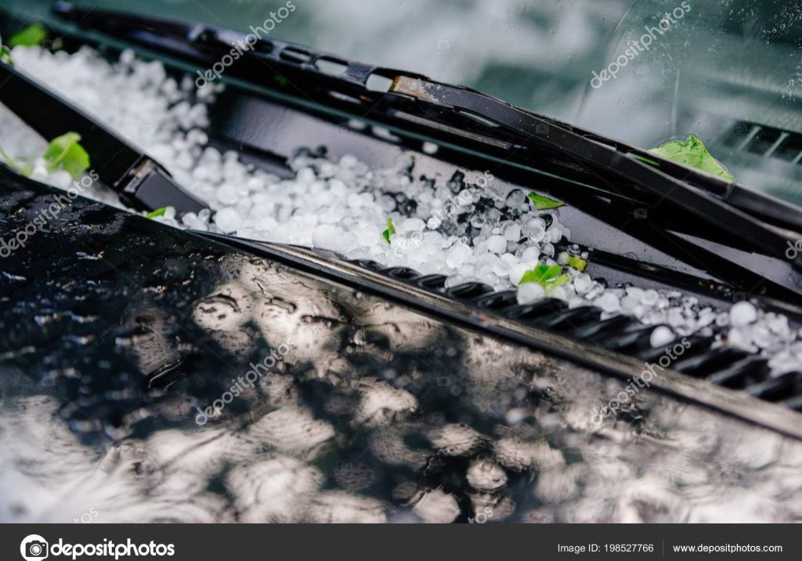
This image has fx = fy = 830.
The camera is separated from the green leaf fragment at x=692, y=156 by 45cm.
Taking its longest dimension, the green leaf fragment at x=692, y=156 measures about 4cm.
